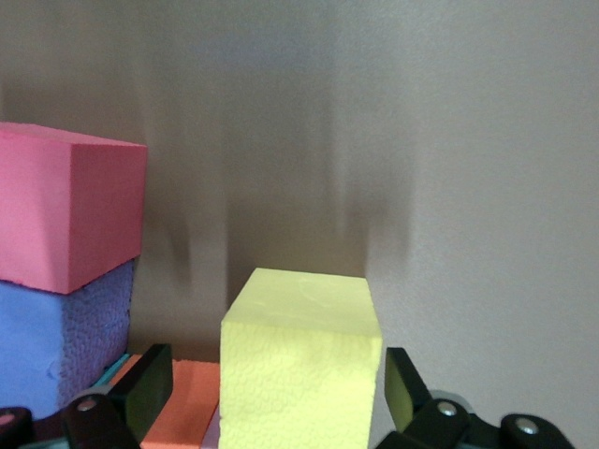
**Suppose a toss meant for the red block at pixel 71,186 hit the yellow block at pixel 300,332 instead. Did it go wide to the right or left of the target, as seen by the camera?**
right

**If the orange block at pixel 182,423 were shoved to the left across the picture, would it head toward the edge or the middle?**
the edge

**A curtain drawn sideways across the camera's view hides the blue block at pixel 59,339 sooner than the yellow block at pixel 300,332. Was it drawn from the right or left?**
left

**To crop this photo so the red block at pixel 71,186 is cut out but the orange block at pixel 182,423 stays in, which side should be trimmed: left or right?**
left

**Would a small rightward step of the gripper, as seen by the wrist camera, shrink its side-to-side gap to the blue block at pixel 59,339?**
no

